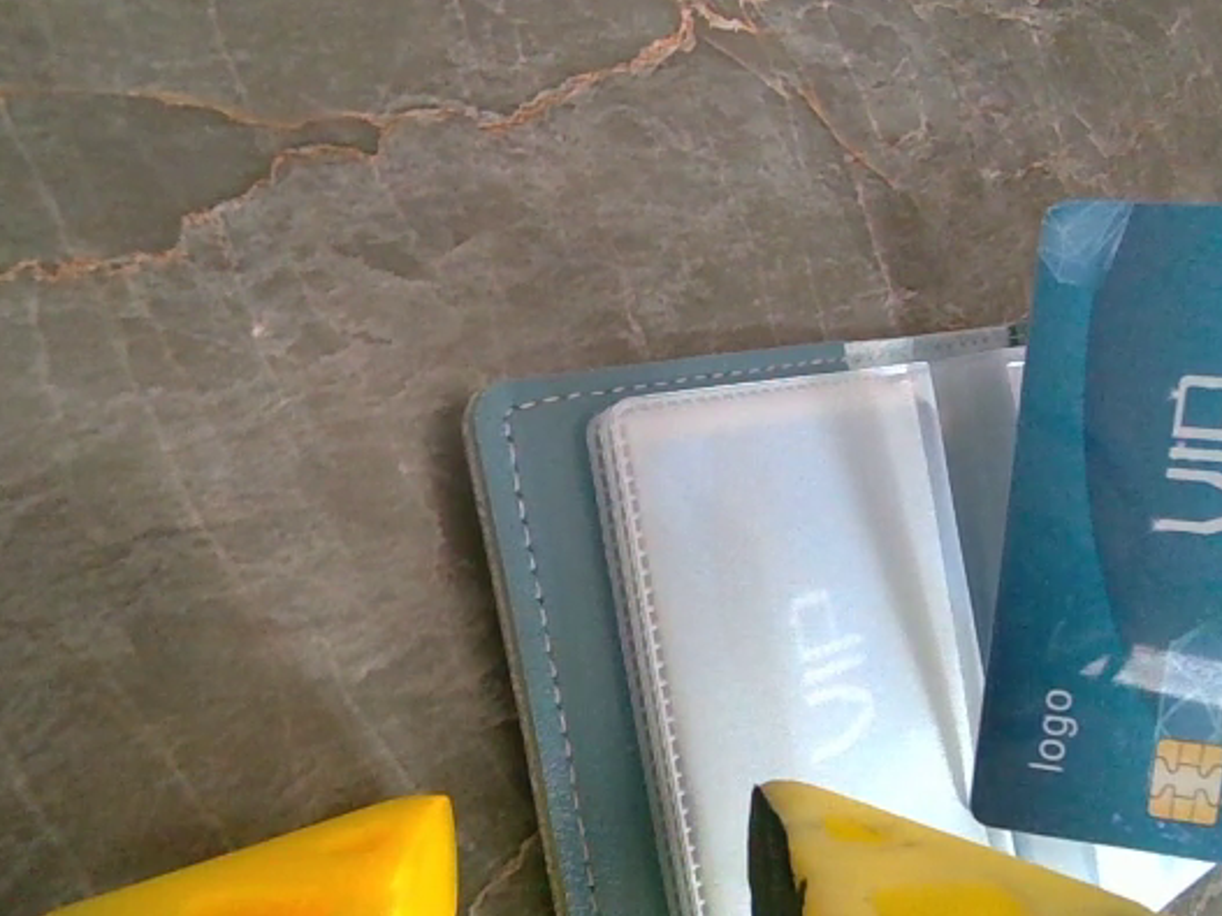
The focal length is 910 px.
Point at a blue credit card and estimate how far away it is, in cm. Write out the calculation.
Location: (1167, 680)
Opposite edges: (1157, 849), (1176, 207)
Span in the image = sqrt((1176 - 1157)**2 + (849 - 207)**2) = 642 px
True span ~ 8.2 cm
Distance from the camera = focal length * true span / span in the image = 910 * 8.2 / 642 = 11.6 cm
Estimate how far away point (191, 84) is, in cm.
9.2
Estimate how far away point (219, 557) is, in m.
0.088
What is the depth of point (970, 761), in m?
0.125
